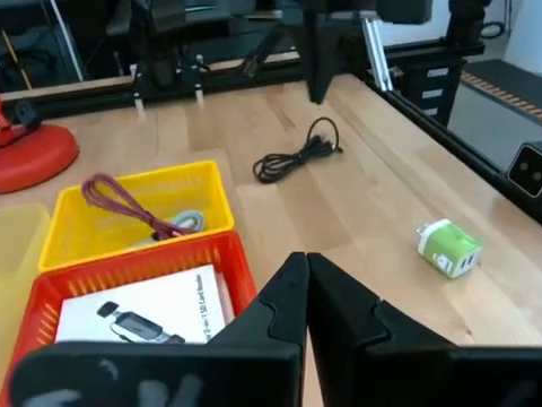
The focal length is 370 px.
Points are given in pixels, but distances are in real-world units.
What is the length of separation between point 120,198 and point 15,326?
0.511 ft

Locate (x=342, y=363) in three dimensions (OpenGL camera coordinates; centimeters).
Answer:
(1.5, -3.3, -7.4)

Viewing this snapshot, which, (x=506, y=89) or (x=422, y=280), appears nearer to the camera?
(x=422, y=280)

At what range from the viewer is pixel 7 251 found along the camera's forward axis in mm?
334

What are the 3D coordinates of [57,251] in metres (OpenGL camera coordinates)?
(-0.177, -0.040, -0.300)

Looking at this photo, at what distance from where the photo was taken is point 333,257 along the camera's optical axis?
339mm

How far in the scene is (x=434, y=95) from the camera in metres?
0.78

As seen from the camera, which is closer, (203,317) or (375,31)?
(203,317)

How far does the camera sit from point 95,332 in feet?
0.81

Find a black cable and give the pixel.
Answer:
[295, 159]

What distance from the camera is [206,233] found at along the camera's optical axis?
11.42 inches

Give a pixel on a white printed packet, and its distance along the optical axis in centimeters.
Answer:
[148, 317], 25.7 centimeters

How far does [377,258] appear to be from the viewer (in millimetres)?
334

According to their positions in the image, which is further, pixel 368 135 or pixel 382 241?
pixel 368 135

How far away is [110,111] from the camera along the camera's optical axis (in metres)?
0.65

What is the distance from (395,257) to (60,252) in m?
0.29

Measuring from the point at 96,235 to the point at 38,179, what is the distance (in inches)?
6.51

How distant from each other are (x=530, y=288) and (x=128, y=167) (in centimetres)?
46.4

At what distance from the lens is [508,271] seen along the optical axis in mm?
313
